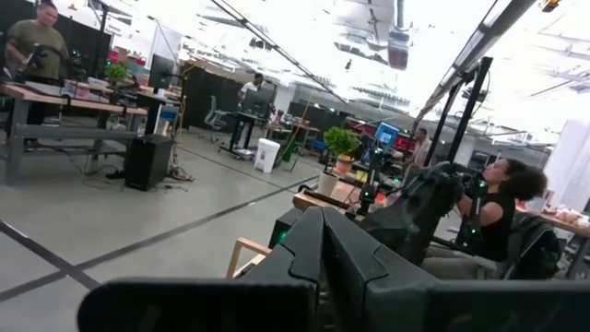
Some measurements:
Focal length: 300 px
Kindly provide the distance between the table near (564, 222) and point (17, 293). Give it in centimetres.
Looks like 472.1 centimetres.
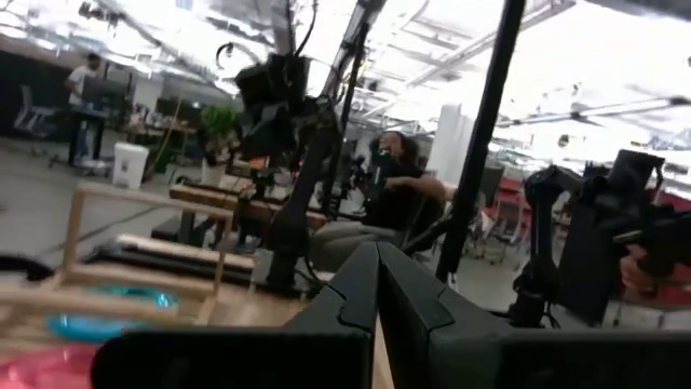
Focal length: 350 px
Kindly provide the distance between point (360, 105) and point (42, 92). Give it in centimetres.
Looks like 458.1 centimetres.
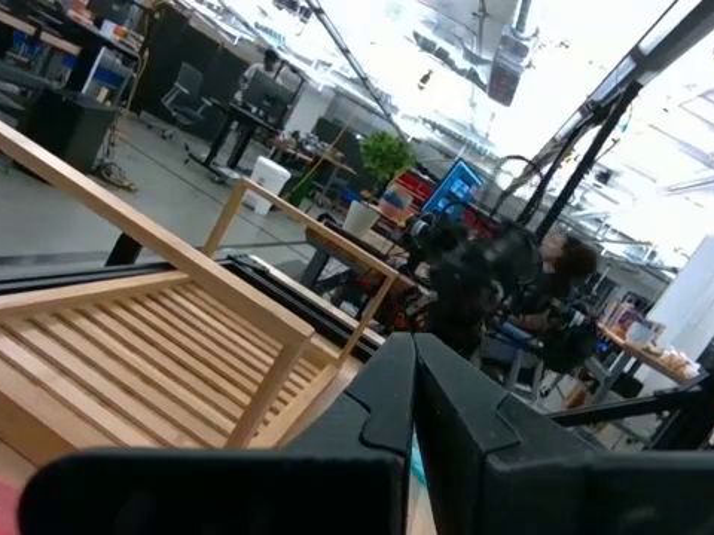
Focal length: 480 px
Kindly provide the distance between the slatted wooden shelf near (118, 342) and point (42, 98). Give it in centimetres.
Looks like 350.2 centimetres.
